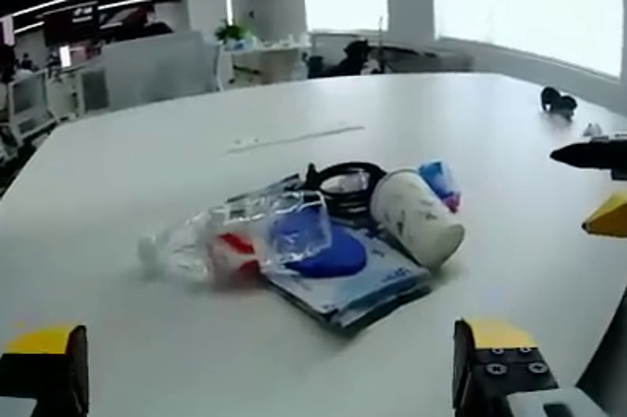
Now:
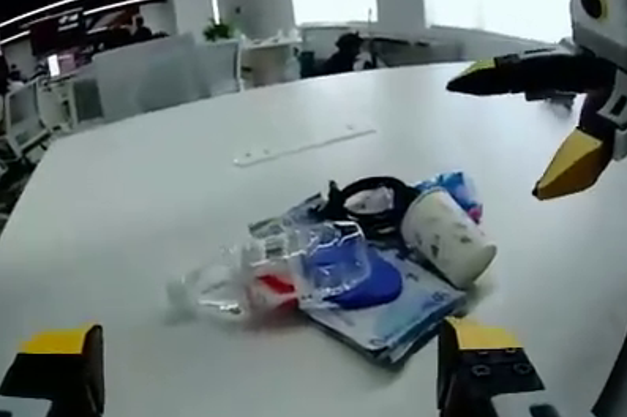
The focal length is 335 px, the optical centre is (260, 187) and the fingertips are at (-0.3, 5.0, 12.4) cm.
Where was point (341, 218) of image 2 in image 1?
[309, 191]
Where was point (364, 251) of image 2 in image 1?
[326, 221]
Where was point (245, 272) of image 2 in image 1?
[208, 231]
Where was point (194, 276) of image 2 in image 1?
[164, 236]
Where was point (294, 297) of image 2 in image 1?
[254, 260]
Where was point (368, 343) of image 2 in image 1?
[321, 307]
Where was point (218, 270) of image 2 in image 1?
[186, 232]
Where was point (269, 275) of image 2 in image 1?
[230, 234]
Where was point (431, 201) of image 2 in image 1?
[399, 180]
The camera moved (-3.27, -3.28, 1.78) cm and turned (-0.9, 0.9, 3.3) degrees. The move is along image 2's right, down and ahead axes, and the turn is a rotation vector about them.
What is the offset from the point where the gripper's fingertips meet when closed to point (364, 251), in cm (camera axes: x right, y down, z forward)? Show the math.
Match in image 1: (326, 221)
Lens distortion: too large to triangulate
Estimated depth ≈ 26.5 cm
Right of the camera ≈ 8.6 cm
Down from the camera ≈ 5.4 cm
From the fingertips = (right, down, depth) - fingertips = (8.6, 5.4, 26.5) - (-0.3, 5.0, 12.4) = (8.9, 0.4, 14.1) cm
Between the fingers? no
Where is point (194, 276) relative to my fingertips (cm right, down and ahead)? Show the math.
Match in image 1: (164, 236)
Lens distortion: small
Without the rotation = (164, 236) rotated by (0.9, -0.9, -3.3) degrees = (161, 236)
Disparity in y = 236 - 276 = -40 px
Pixels from centre = 236 - 187 = 49 px
Depth = (focal length * move down - pixels from centre * move ahead) / disparity = (335 * (-3.28) - 49 * 1.78) / (-40) = (-1098.8 - 87.22) / (-40) = -1186.02 / (-40) = 29.7 cm
Right of the camera ≈ -6.1 cm
Down from the camera ≈ 8.2 cm
From the fingertips = (right, down, depth) - fingertips = (-6.1, 8.2, 29.7) - (-0.3, 5.0, 12.4) = (-5.8, 3.2, 17.3) cm
Between the fingers? no
